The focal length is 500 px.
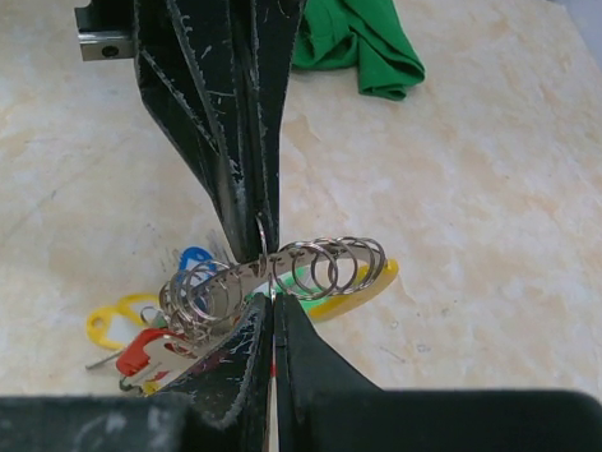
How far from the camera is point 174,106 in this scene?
0.182m

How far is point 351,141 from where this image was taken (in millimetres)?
421

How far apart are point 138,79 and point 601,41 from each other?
28.28 inches

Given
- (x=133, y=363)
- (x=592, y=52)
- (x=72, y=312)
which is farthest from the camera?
(x=592, y=52)

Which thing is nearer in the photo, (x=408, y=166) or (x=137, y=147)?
(x=137, y=147)

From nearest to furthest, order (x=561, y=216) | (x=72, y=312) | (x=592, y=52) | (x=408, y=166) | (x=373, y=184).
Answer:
(x=72, y=312), (x=373, y=184), (x=408, y=166), (x=561, y=216), (x=592, y=52)

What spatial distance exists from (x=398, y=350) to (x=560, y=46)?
0.534 meters

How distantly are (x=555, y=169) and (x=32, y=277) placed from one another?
0.482m

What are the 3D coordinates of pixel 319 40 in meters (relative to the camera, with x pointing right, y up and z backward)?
(0.015, 0.154, -0.418)

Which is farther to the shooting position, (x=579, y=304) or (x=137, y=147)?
(x=579, y=304)

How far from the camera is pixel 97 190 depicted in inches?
12.26

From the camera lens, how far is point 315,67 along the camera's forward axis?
43.9 cm

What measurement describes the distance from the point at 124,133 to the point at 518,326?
1.064 ft

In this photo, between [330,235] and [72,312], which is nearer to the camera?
[72,312]

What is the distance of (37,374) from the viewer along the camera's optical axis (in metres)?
0.247

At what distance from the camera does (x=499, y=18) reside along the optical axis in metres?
0.638

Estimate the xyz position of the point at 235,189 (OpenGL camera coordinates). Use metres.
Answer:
(-0.020, 0.011, -0.154)

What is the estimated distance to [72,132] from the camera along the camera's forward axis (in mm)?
326

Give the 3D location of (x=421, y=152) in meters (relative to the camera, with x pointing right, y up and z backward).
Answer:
(0.107, 0.065, -0.447)

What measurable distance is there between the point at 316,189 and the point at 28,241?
7.79 inches

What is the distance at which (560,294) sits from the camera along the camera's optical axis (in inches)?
16.61

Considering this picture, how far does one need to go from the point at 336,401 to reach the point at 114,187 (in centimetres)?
31.0

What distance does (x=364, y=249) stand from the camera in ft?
0.578
